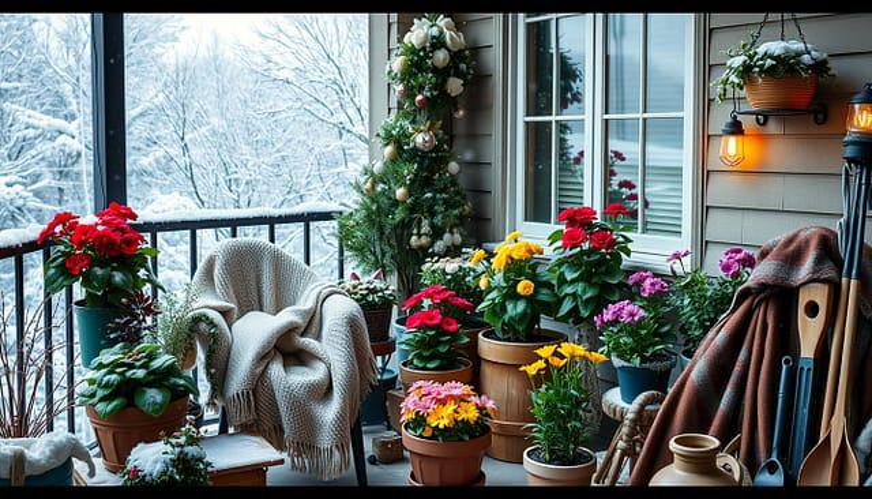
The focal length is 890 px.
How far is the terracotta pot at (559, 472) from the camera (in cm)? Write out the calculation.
Endpoints: (522, 464), (596, 467)
Physical span ≈ 23.4 cm
Apparent span = √((596 − 522)² + (467 − 464)²) = 74 px
Distance from the camera = focal length × physical span ÷ apparent span = 890 × 23.4 ÷ 74 = 281.4 cm
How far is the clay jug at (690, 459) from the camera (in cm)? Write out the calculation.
Endpoints: (650, 480), (743, 479)
Physical span ≈ 22.2 cm
Apparent span = √((743 − 650)² + (480 − 479)²) = 93 px
Distance from the camera = focal length × physical span ÷ apparent span = 890 × 22.2 ÷ 93 = 212.5 cm
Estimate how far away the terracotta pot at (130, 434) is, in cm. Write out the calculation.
Endpoints: (85, 412), (187, 412)
Physical span ≈ 30.7 cm
Apparent span = 187 − 85 = 102 px
Distance from the camera = focal length × physical span ÷ apparent span = 890 × 30.7 ÷ 102 = 267.9 cm
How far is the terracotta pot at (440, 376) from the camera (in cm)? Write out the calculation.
Endpoints: (399, 378), (473, 368)
Physical span ≈ 29.8 cm
Apparent span = √((473 − 399)² + (378 − 368)²) = 75 px
Distance from the camera = focal length × physical span ÷ apparent span = 890 × 29.8 ÷ 75 = 353.6 cm
